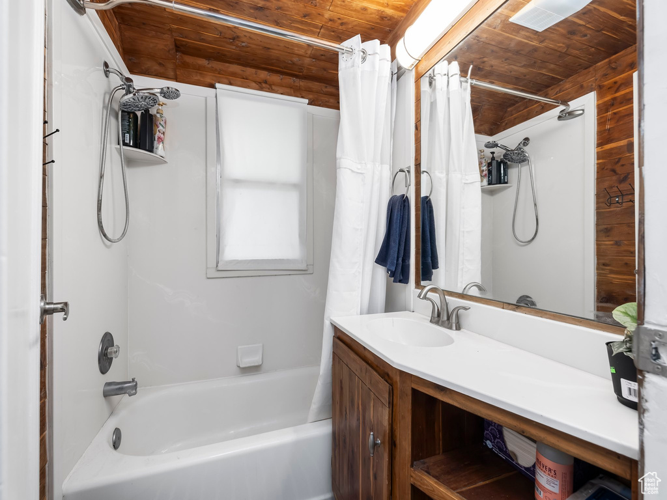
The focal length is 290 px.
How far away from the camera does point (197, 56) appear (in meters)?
1.80

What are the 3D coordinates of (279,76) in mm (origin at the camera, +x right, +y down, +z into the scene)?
(-373, -1204, 1995)

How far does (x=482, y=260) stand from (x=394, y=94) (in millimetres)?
1062

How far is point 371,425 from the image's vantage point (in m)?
0.96

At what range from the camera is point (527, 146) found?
97 centimetres

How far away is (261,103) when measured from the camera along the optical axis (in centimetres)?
192

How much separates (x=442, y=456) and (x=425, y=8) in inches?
70.5

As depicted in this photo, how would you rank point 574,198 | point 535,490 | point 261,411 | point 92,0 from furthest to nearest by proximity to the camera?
point 261,411
point 92,0
point 574,198
point 535,490

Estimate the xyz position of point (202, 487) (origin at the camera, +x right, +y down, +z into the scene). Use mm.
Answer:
(-497, 906, 1095)

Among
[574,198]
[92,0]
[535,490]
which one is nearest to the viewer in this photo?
[535,490]

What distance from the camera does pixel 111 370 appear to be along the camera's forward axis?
1.43m

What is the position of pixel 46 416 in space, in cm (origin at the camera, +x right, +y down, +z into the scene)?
(-91, 53, 91)

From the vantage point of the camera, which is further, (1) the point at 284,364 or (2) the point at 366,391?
(1) the point at 284,364

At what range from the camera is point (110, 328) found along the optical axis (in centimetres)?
144

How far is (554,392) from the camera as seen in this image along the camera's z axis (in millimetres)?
655

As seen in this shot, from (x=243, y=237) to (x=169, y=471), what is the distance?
123cm

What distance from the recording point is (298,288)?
2049mm

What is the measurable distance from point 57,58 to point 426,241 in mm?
1575

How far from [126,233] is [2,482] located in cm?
140

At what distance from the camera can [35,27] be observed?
49cm

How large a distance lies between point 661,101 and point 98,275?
69.4 inches

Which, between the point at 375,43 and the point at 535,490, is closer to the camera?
the point at 535,490

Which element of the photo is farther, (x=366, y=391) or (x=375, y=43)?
(x=375, y=43)
